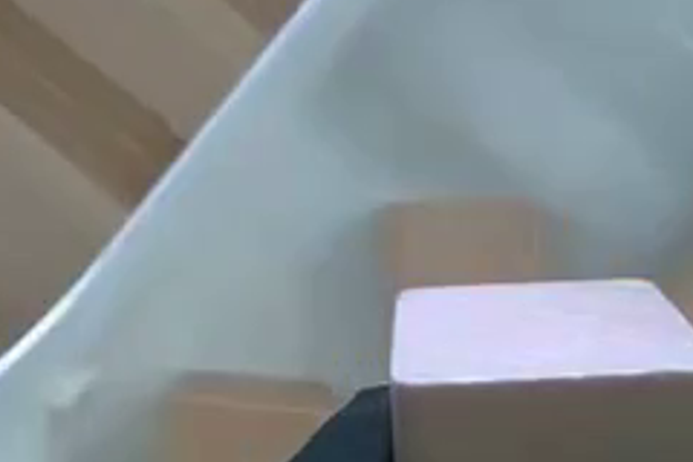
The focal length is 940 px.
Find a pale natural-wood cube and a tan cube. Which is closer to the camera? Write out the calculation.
Pale natural-wood cube: at (555, 376), depth ≈ 8.3 cm
Tan cube: at (460, 238), depth ≈ 18.5 cm
Depths: 8.3 < 18.5
Closer to the camera: pale natural-wood cube
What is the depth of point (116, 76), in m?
0.187
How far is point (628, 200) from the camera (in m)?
0.202
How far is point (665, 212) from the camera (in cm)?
20.3
